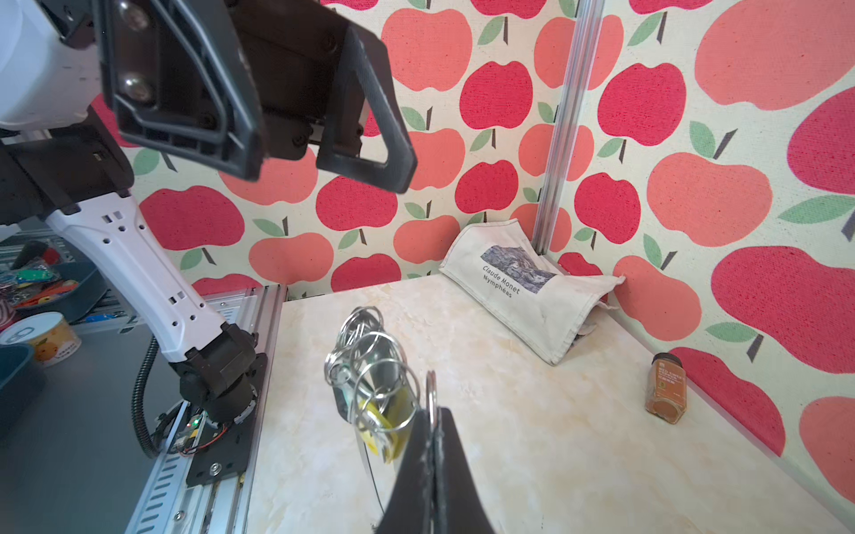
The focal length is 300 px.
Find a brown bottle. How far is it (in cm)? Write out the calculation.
Location: (666, 379)
Edges: (664, 419), (670, 354)
Apparent span = √((670 − 664)² + (419 − 354)²) = 65 px
True span ≈ 10.6 cm
Distance = focal length × true span / apparent span = 300 × 10.6 / 65 = 48.9 cm
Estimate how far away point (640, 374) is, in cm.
54.6
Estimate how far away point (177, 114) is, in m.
0.106
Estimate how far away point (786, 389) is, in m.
0.440
